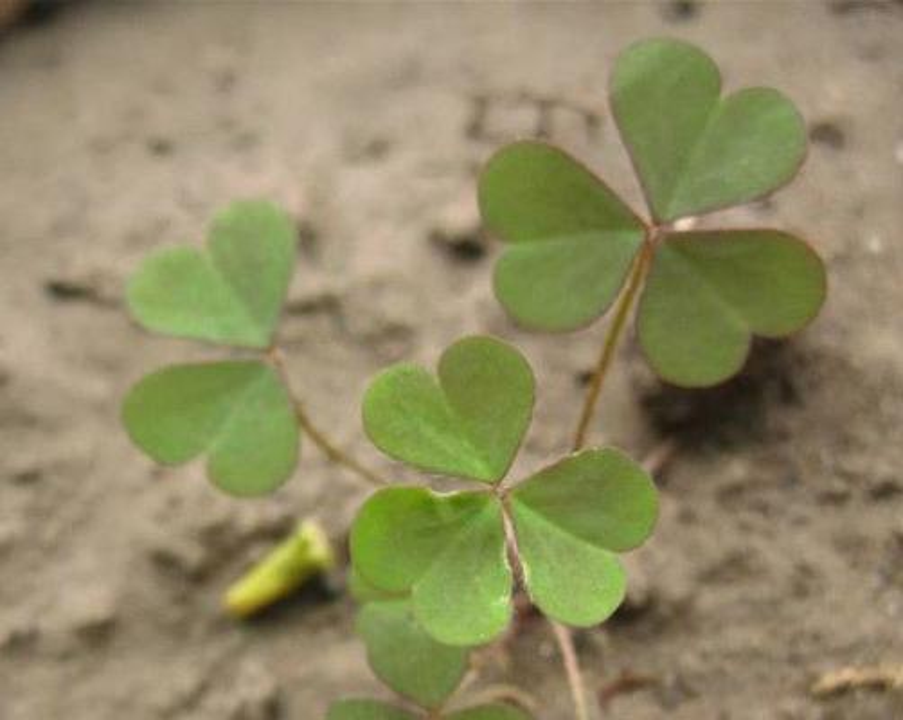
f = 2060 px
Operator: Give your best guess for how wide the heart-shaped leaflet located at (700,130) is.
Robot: 11 mm.
